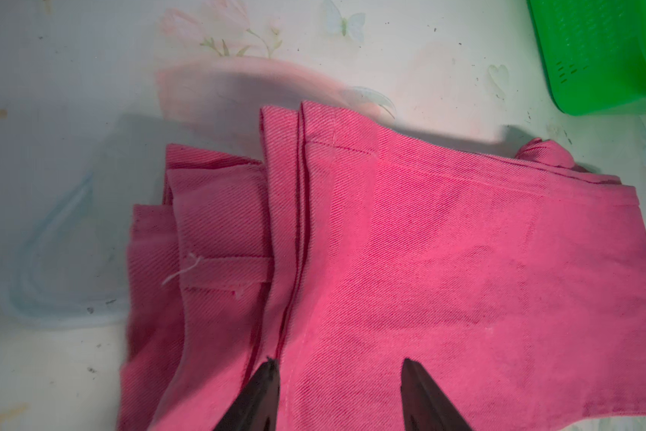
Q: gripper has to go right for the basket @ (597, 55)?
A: yes
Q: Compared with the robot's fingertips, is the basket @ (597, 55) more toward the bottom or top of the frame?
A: The basket @ (597, 55) is closer to the top edge than the robot's fingertips.
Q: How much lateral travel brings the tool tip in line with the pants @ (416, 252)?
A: The lateral offset of the pants @ (416, 252) from the gripper fingertips is 0.056m to the right.
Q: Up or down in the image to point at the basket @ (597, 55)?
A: To be aimed dead at the basket @ (597, 55), I should move in my camera view up.
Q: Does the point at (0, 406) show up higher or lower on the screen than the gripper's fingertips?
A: In the 2D image, the point at (0, 406) appears lower than the gripper's fingertips.
